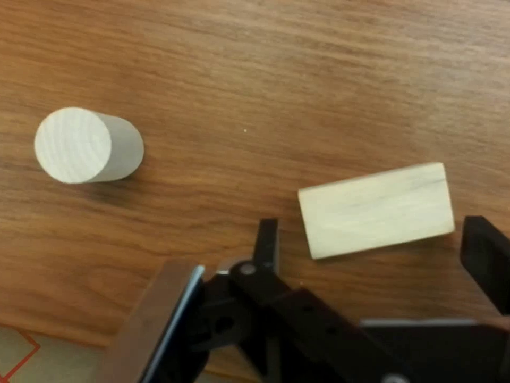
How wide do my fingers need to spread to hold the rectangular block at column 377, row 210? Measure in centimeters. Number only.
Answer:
3.1
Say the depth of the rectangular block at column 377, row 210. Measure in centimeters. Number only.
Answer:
16.6
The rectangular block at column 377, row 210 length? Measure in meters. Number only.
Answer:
0.063
